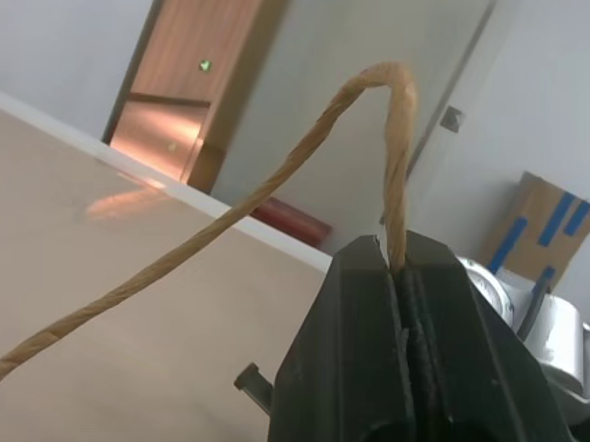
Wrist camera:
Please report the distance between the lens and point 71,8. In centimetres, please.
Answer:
~94.9 cm
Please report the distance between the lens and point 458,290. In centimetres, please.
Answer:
~6.9 cm
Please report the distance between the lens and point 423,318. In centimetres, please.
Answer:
~6.5 cm
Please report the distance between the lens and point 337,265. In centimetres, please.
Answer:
~7.5 cm
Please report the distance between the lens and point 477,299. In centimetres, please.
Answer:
~6.9 cm
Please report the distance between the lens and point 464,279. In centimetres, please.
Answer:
~7.1 cm
